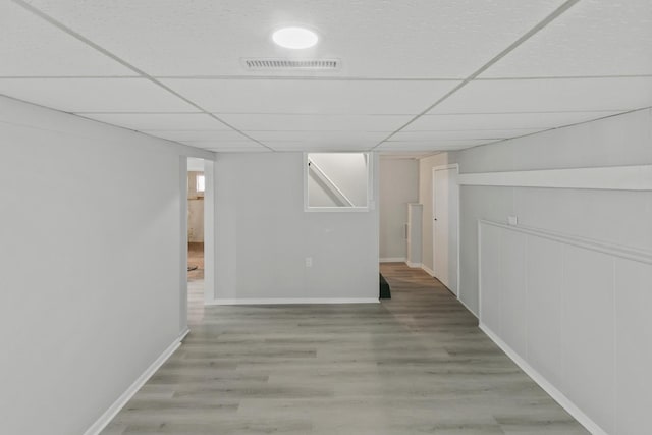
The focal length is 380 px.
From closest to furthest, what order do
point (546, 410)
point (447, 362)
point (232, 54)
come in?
point (232, 54) → point (546, 410) → point (447, 362)

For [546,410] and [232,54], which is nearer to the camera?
[232,54]

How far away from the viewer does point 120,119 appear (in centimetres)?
246

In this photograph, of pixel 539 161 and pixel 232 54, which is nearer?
pixel 232 54

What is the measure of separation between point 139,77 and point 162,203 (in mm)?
2310

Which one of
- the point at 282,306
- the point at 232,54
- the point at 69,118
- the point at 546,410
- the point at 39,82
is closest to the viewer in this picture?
the point at 232,54

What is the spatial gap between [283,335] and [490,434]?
2.33 metres

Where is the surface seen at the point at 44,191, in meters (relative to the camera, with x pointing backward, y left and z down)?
(-2.11, 1.54, -0.15)

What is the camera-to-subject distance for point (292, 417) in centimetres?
273

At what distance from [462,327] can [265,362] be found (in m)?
2.30

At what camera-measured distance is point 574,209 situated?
2.77m

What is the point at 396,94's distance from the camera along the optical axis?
1.75 metres

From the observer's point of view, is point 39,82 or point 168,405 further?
point 168,405

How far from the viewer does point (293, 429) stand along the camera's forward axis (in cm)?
259

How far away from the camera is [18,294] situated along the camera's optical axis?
76.7 inches

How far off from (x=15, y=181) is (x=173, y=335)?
8.00ft

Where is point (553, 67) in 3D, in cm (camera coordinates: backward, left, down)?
(-135, -80, -53)

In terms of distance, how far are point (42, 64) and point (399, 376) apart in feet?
10.4

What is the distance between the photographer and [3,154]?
1833 mm

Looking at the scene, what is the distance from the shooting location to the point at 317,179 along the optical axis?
22.3ft

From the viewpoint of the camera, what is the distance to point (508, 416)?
8.90 feet

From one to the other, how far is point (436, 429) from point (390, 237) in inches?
244

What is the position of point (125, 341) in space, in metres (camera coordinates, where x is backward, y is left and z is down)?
(-2.97, 1.54, 0.96)
